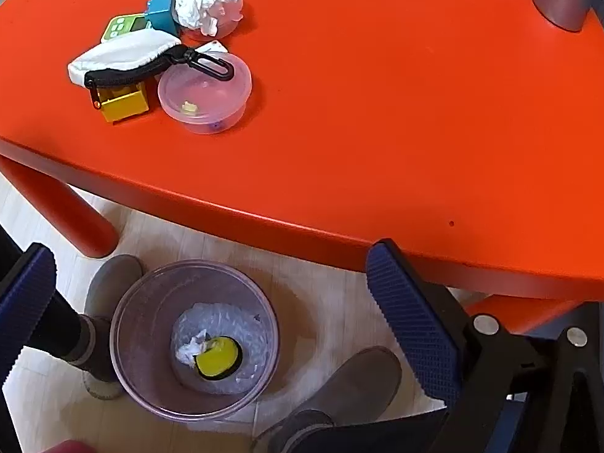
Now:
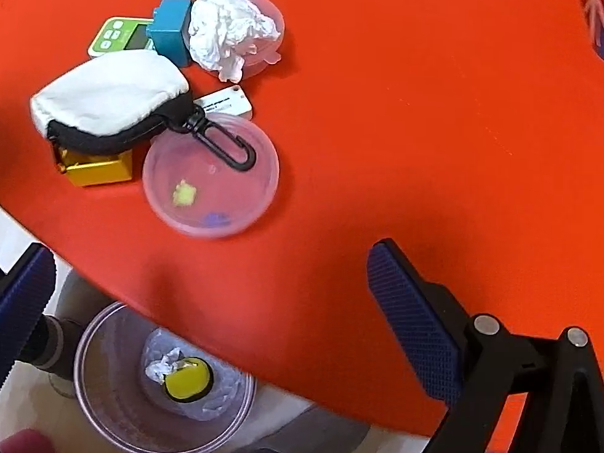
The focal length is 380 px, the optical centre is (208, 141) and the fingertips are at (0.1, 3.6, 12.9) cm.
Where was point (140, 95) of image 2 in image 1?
[148, 48]
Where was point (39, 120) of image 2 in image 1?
[77, 76]
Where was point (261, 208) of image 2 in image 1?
[243, 100]
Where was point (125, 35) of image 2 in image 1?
[128, 25]
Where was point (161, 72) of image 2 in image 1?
[160, 36]
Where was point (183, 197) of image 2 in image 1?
[188, 108]
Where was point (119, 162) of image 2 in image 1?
[139, 92]
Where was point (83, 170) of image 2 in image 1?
[114, 103]
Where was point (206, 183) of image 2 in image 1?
[203, 93]
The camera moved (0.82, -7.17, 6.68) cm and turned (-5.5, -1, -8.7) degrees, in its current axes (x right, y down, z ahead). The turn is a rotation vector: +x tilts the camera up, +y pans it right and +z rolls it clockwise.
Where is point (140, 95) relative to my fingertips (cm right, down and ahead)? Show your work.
Match in image 1: (148, 48)
Lens distortion: small
Corrected for the turn = (148, 48) rotated by (5.5, 1, 8.7) degrees = (171, 1)
Shift in y = 1 − 95 = -94 px
Pixels from centre = 1 − 141 = -140 px
Depth = (focal length × move down − pixels from centre × move ahead) / shift = (380 × (-7.17) − (-140) × 6.68) / (-94) = (-2724.6 − (-935.2)) / (-94) = -1789.4 / (-94) = 19.0 cm
Right of the camera = (x − centre x) × depth / focal length = (140 − 208) × 19.0 / 380 = -3.4 cm
Down from the camera = (y − centre y) × depth / focal length = (95 − 141) × 19.0 / 380 = -2.3 cm
Offset = (right, down, depth) − fingertips = (-3.4, -2.3, 19.0) − (0.1, 3.6, 12.9) = (-3.5, -5.9, 6.1) cm
Would the fingertips close on that exact spot? no
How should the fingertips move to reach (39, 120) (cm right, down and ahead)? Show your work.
Match in image 1: (77, 76)
Lens distortion: noticeable, but triangulation still works here
Corrected for the turn = (77, 76) rotated by (5.5, 1, 8.7) degrees = (96, 19)
Shift in y = 19 − 120 = -101 px
Pixels from centre = 19 − 141 = -122 px
Depth = (focal length × move down − pixels from centre × move ahead) / shift = (380 × (-7.17) − (-122) × 6.68) / (-101) = (-2724.6 − (-814.96)) / (-101) = -1909.64 / (-101) = 18.9 cm
Right of the camera ≈ -9.0 cm
Down from the camera ≈ -1.1 cm
Offset = (right, down, depth) − fingertips = (-9.0, -1.1, 18.9) − (0.1, 3.6, 12.9) = (-9.1, -4.7, 6.0) cm
Would the fingertips close on that exact spot? no
